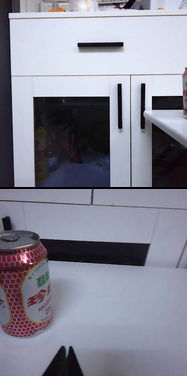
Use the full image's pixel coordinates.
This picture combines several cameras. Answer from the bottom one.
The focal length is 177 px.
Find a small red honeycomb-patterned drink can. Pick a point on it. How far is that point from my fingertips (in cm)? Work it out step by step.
Where the fingertips would meet: at (66, 350), depth ≈ 9.6 cm
Small red honeycomb-patterned drink can: at (16, 284), depth ≈ 16.8 cm
Forward = object depth − fingertip depth = 16.8 − 9.6 = 7.2 cm
Right of the fingertips ≈ -5.4 cm
Down from the fingertips ≈ -3.5 cm
Distance = √(forward² + right² + down²) = √(7.2² + (-5.4)² + (-3.5)²) = 9.7 cm
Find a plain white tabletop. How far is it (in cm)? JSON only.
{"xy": [119, 306], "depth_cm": 26.8}
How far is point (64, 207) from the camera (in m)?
0.33
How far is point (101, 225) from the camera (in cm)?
34.7
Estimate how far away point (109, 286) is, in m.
0.31
